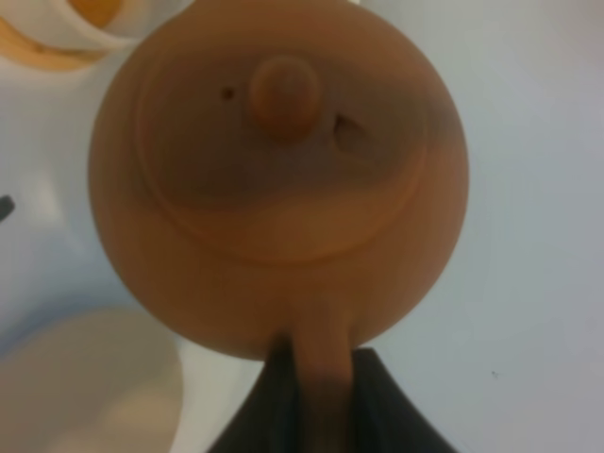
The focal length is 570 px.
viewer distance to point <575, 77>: 34.9 cm.
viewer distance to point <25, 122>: 19.8 cm.
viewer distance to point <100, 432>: 23.5 cm.
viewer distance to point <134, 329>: 24.6 cm.
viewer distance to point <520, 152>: 34.6 cm.
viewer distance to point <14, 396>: 19.9 cm.
